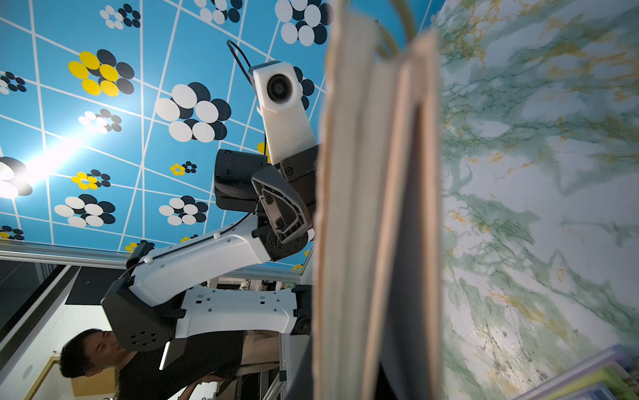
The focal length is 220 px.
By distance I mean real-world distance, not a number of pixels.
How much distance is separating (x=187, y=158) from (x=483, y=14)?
26.47 inches

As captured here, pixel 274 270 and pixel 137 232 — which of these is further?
pixel 274 270

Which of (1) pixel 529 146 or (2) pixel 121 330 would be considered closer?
(1) pixel 529 146

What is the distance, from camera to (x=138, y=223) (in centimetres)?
63.2

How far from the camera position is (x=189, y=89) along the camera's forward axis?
1.599ft

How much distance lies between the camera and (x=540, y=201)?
24.6cm

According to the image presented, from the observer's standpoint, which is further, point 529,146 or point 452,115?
point 452,115

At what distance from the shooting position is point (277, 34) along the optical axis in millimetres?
467

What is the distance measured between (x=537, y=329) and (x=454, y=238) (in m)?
0.125

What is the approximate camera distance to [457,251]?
31.8 cm

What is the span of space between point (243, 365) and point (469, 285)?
3.754 ft

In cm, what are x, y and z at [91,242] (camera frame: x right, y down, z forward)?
(-68.2, 12.4, 63.3)

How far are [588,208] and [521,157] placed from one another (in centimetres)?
8.1

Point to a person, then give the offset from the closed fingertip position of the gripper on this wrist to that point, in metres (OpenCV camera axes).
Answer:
(103, 354), offset (-0.970, 0.573, 0.852)

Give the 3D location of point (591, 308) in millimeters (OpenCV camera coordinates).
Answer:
(231, 94, 198)

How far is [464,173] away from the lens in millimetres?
333

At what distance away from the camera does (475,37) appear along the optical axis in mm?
369

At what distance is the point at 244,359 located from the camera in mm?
1064
